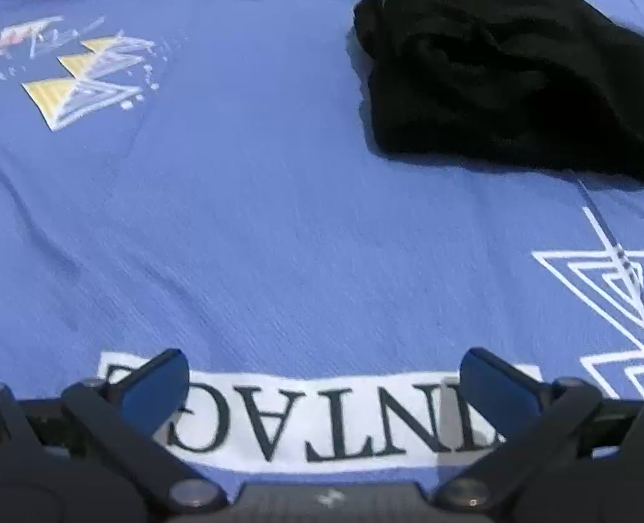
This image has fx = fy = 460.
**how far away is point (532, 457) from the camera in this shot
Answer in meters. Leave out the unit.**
0.066

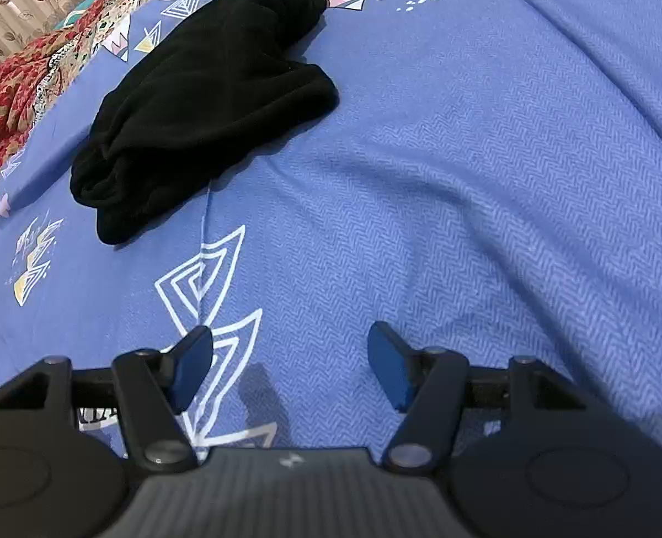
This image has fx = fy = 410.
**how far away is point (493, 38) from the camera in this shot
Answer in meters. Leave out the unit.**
0.186

